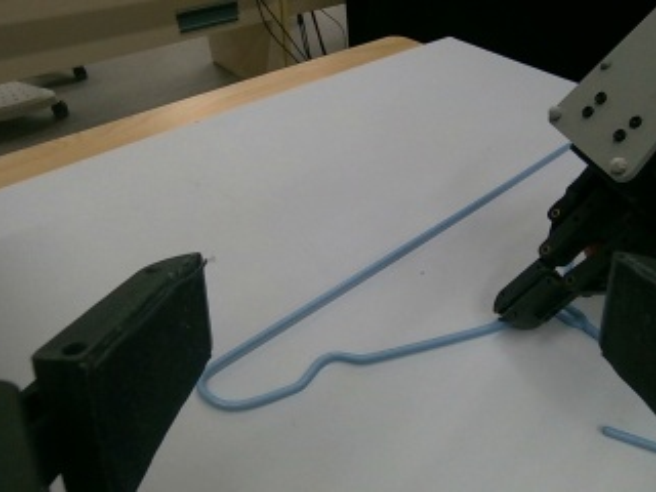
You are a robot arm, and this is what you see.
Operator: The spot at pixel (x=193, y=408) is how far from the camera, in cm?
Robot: 23.3
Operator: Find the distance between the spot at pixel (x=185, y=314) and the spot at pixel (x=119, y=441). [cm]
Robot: 2.4
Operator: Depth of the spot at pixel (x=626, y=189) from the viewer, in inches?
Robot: 7.9
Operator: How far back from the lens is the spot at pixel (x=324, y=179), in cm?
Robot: 37.7
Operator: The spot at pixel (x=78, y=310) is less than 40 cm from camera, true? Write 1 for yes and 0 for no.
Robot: 1
